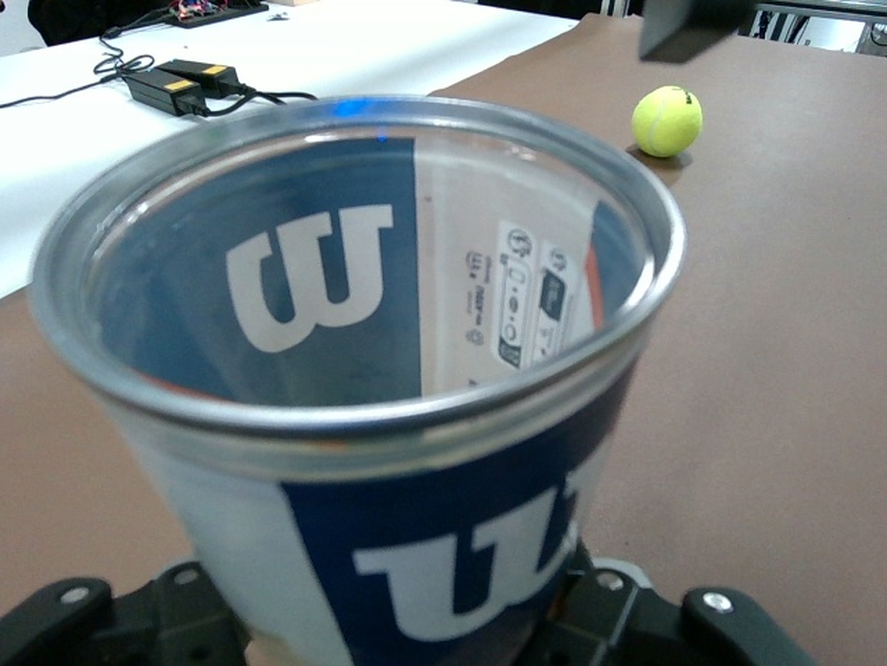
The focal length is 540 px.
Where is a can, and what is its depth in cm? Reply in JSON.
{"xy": [362, 348], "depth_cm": 15.6}
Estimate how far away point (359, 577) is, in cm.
7.5
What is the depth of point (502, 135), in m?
0.120
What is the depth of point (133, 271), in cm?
10.3
